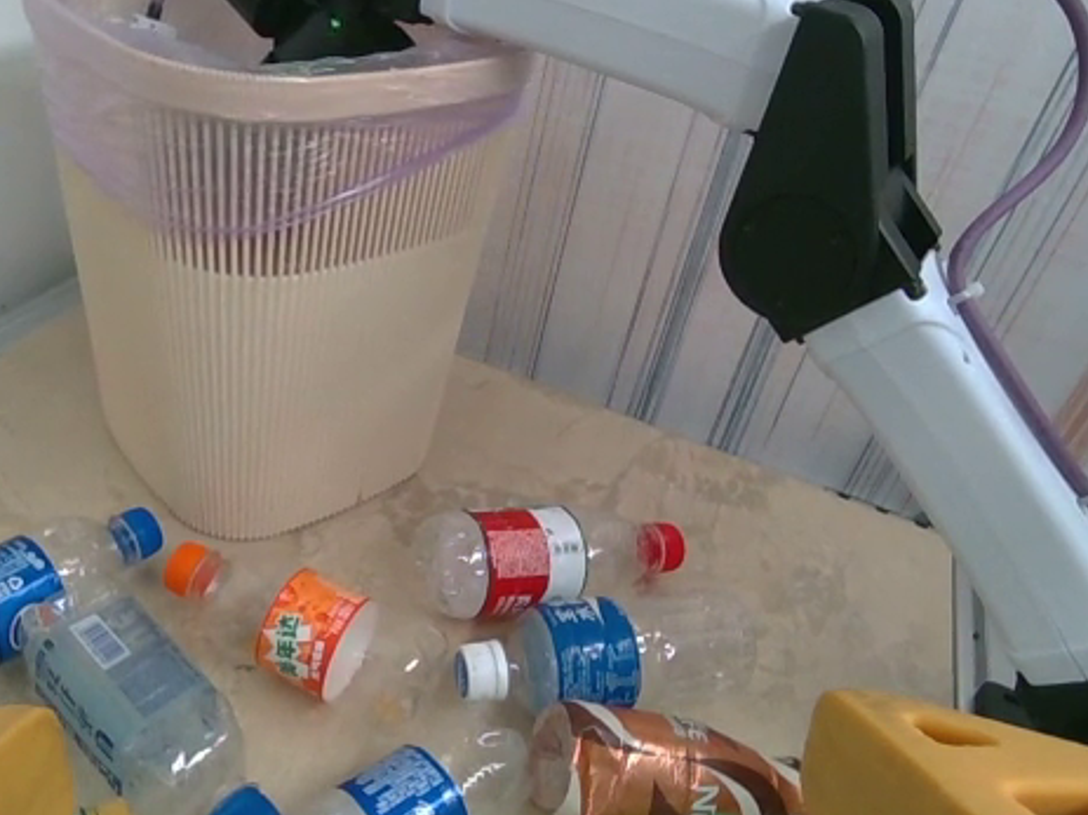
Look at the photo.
As the camera sees it, on which side, left or right, is the loose orange cap seen at (189, 564) free to be touched without a sideways swipe also catching the red-labelled bottle seen at (504, 555)?
left
Of the red-labelled bottle seen at (504, 555) and the loose orange cap seen at (189, 564), how many sit further right in the photo than the loose orange cap seen at (189, 564): none or one?
one
